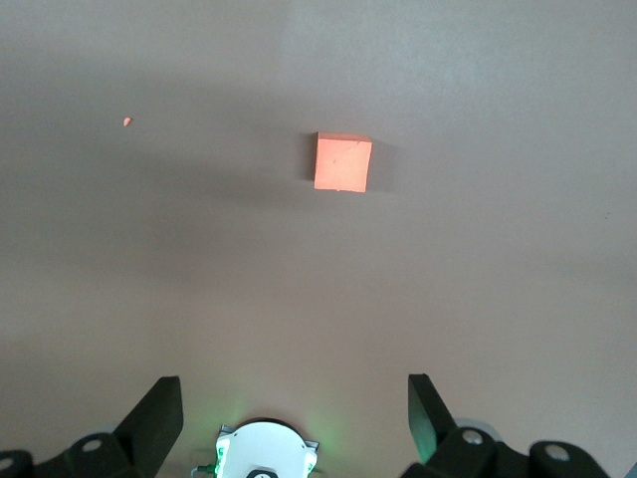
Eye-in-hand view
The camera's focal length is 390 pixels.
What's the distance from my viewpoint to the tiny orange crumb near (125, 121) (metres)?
around 0.493 metres

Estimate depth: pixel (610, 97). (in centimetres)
around 46.2 centimetres

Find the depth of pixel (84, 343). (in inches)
around 25.4 inches

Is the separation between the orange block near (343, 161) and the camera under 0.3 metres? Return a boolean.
false

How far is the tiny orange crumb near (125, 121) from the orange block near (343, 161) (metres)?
around 0.288 metres

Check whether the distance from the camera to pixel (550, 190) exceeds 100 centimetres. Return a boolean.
false

